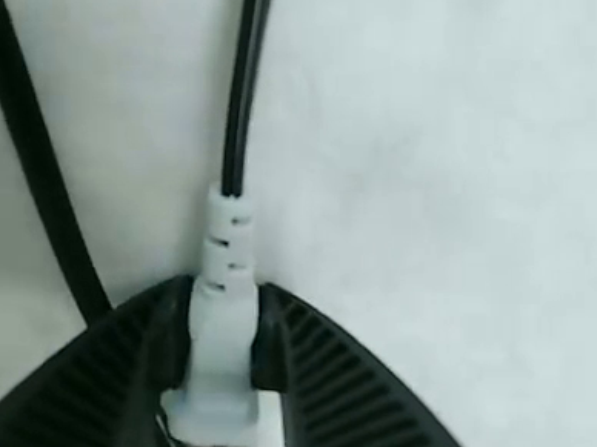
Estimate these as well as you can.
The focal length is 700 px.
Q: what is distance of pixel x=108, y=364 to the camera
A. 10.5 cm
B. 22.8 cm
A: A
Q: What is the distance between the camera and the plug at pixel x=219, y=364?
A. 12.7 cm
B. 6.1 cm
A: A
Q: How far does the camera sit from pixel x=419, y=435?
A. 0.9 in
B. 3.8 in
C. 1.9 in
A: B
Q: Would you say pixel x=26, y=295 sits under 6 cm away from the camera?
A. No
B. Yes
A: A
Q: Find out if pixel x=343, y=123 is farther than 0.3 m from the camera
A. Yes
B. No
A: B
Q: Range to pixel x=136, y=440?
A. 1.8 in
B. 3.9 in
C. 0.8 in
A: B
